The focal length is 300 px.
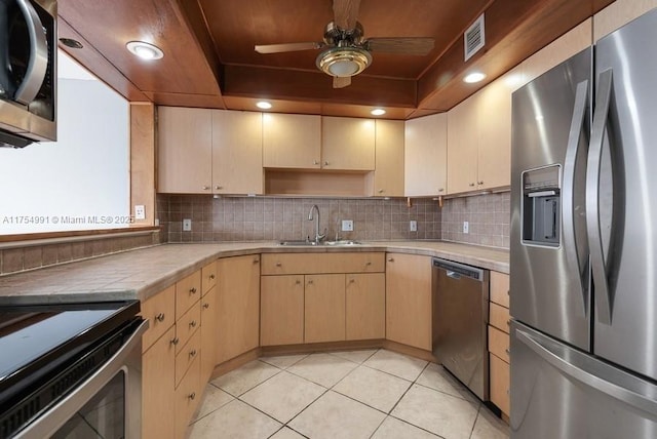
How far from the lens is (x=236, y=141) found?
2621mm

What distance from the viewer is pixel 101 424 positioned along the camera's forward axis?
0.79 meters

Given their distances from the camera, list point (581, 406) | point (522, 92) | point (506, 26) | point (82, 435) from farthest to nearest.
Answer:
point (506, 26), point (522, 92), point (581, 406), point (82, 435)

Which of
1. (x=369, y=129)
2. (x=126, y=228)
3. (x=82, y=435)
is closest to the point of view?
(x=82, y=435)

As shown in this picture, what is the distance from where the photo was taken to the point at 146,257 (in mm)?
1722

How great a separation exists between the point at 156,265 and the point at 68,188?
116cm

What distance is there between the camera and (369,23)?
1.90 meters

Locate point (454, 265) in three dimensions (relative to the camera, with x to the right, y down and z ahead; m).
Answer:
(0.84, 0.31, 1.98)

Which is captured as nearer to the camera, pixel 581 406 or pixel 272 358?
pixel 581 406

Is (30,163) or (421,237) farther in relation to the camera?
(421,237)

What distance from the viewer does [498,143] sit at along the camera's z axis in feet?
6.45

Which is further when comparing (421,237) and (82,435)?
(421,237)

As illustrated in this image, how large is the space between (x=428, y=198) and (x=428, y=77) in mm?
1226

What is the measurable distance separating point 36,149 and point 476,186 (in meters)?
2.89

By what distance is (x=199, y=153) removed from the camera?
8.41 ft

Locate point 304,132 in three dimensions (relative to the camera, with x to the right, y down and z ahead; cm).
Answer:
(-22, -79, 271)

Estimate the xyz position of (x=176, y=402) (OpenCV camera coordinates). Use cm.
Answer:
(-67, 81, 131)

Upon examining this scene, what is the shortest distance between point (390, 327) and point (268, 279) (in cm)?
110

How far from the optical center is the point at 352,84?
2506mm

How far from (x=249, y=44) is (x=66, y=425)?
2232 mm

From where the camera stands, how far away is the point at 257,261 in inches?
92.7

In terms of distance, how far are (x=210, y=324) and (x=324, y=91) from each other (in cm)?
197

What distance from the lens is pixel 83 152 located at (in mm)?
2131
